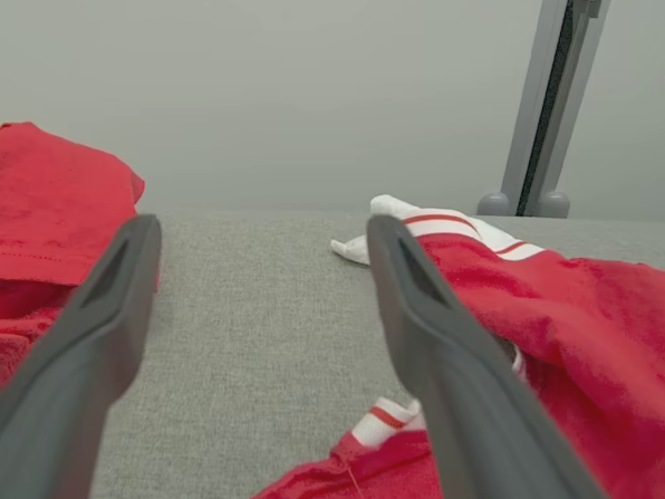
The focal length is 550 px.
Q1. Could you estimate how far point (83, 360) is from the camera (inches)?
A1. Somewhere near 2.8 inches.

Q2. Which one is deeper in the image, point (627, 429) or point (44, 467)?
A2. Point (627, 429) is further away.

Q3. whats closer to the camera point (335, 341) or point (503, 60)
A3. point (335, 341)

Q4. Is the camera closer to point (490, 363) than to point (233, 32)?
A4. Yep

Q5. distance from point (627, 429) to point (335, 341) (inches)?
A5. Straight line: 5.2 inches.

